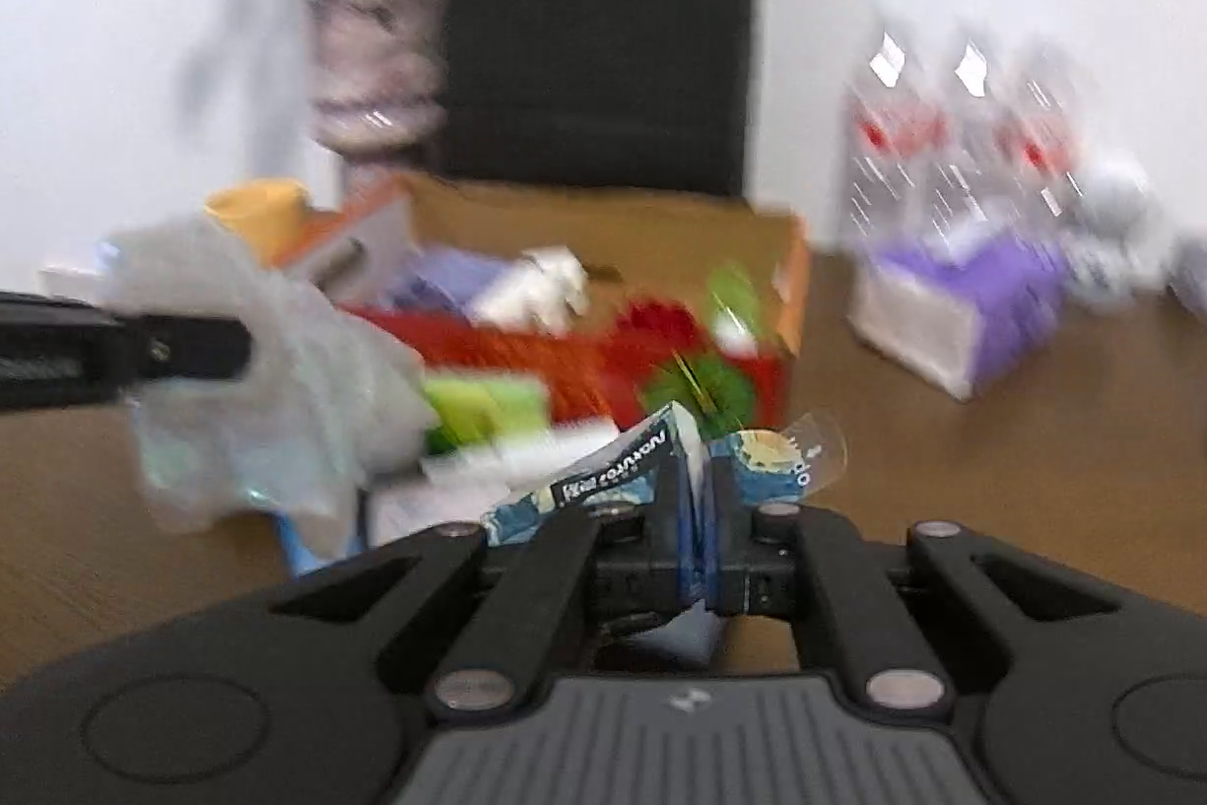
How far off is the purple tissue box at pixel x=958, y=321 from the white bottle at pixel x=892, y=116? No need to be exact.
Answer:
~212 millimeters.
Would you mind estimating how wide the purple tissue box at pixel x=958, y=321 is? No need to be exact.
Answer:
~85 millimeters.
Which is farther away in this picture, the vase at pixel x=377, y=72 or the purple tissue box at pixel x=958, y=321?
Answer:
The vase.
